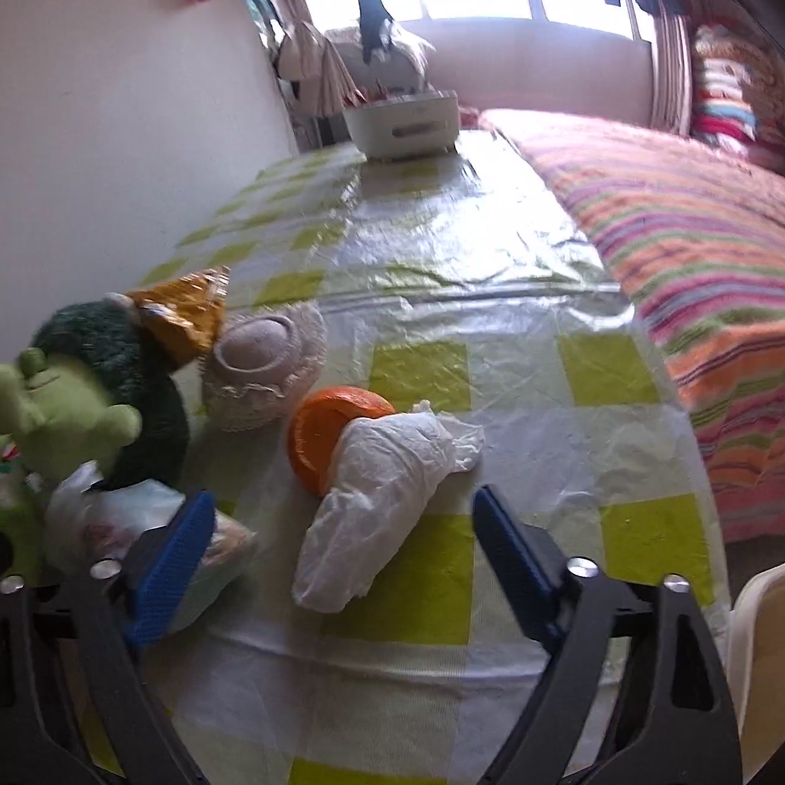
Could you work out the distance between the knitted white hat at (261, 368) and the white tub at (401, 124)? (in cm) Tell me briefly.
About 56.0 centimeters apart.
between the orange peel at (328, 424) and the crumpled white tissue at (383, 502) which is further from camera
Tell me briefly.
The orange peel is deeper.
The crumpled white tissue at (383, 502) less wide than 6 centimeters? Yes or no?
yes
For the gold wrapper at (185, 307) and the white tub at (401, 124), whose distance to the camera is larger? Tell me briefly.
Farther: the white tub
